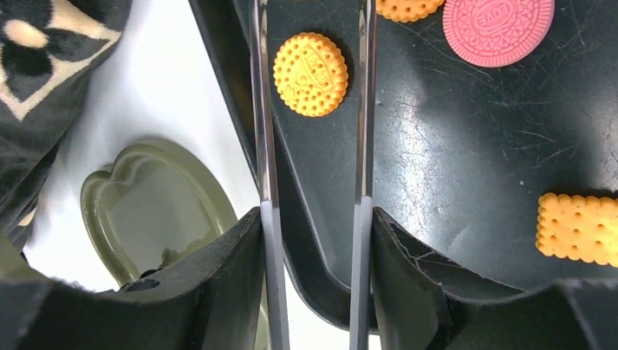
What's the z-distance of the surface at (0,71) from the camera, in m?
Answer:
It's 0.242 meters away.
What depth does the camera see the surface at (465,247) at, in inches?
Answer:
Depth: 8.4 inches.
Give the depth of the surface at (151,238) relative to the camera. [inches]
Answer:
Depth: 15.9 inches.
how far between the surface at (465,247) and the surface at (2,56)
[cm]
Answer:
Just about 30.5 centimeters.
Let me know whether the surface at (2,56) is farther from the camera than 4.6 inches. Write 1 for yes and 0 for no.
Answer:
1
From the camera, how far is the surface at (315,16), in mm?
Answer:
It's about 215 millimeters away.
